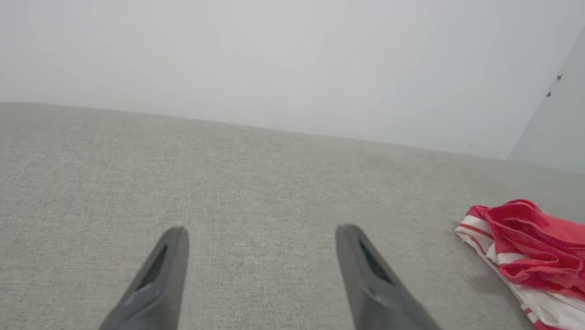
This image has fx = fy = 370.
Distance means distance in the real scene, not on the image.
Q: Give an estimate of the distance between the spot at [531, 205] and the spot at [317, 217].
A: about 17.8 cm
Q: Which one is closer up, the spot at [428, 173] or the spot at [531, 205]?
A: the spot at [531, 205]
Q: How far into the scene is the spot at [317, 217], counting from the camera?
A: about 33.3 cm
Q: Which is nearer in depth, the spot at [29, 255] or the spot at [222, 8]?
A: the spot at [29, 255]
Q: I want to know how far the spot at [48, 84] is from the camera.
A: about 58.4 cm
Q: So how far away from us is the spot at [259, 105] in this picture?
A: about 68.0 cm
